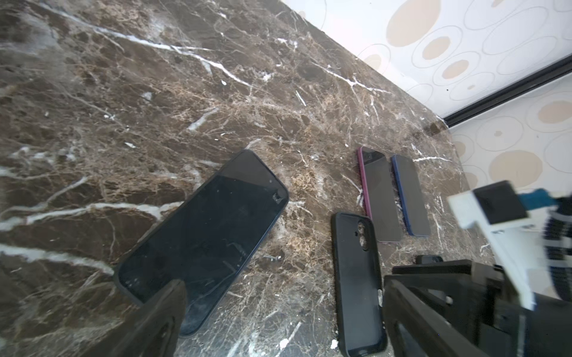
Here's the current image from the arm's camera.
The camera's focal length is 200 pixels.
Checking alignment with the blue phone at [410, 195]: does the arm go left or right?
right
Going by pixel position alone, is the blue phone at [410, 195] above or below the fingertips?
above
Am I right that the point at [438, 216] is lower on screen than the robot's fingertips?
no
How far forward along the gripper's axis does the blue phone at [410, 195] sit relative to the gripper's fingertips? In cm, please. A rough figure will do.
26 cm
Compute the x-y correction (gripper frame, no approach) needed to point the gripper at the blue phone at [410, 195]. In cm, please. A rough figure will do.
24 cm to the right, 11 cm down
